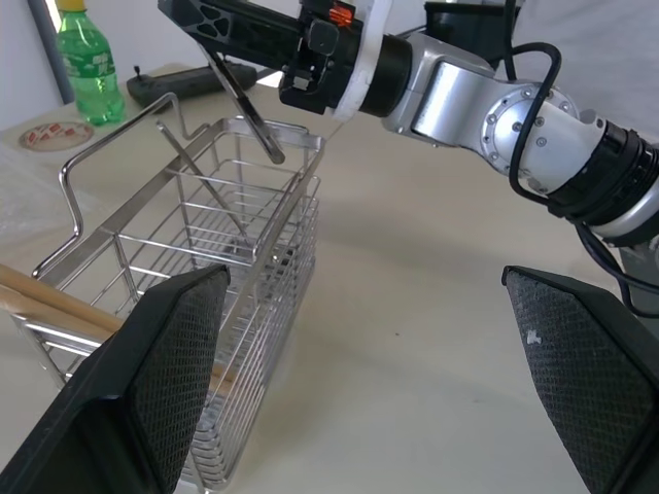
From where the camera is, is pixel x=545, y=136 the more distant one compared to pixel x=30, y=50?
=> No.
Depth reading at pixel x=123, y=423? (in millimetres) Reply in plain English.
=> Estimated at 57 mm.
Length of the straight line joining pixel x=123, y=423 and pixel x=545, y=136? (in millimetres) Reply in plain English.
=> Roughly 245 mm.
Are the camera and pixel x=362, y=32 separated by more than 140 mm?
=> Yes.
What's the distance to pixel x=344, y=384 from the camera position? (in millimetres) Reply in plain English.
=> 300 mm or so.
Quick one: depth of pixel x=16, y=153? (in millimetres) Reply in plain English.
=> The depth is 511 mm.
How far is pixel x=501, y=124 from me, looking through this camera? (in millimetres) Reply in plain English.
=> The depth is 232 mm.
